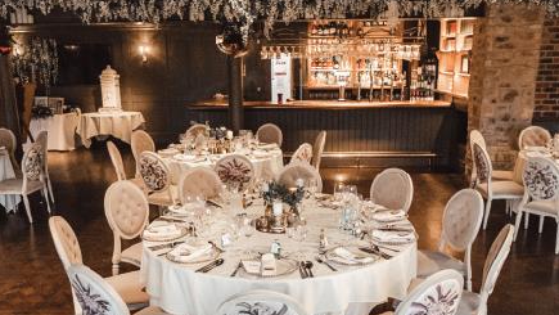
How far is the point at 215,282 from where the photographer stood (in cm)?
296

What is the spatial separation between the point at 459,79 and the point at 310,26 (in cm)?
295

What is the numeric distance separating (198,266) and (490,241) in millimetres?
4023

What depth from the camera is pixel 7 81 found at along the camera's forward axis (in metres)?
9.92

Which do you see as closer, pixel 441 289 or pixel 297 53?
pixel 441 289

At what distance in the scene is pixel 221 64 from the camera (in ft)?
38.0

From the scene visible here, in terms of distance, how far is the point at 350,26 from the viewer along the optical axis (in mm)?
10608

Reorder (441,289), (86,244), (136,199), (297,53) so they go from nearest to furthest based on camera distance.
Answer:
1. (441,289)
2. (136,199)
3. (86,244)
4. (297,53)

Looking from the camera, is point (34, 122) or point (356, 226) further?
point (34, 122)

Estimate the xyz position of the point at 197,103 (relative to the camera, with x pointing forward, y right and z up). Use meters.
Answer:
(11.26, -1.75, 1.11)

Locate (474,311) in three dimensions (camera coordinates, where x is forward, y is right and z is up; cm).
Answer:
(332, 118, -94)

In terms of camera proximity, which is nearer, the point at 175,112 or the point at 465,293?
the point at 465,293

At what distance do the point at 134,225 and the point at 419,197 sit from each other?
4732 mm

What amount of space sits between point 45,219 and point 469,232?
17.2 ft

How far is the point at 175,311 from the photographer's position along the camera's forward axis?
3.13m

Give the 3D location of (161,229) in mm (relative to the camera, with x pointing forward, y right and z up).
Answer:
(3663, -827, -504)

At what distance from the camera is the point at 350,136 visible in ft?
32.6

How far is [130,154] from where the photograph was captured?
38.2ft

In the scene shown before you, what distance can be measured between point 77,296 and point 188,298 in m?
0.62

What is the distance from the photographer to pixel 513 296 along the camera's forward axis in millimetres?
4644

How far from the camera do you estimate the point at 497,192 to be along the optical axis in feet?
21.2

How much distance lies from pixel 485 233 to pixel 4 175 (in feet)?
19.7

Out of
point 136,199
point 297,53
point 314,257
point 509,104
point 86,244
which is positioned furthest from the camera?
point 297,53
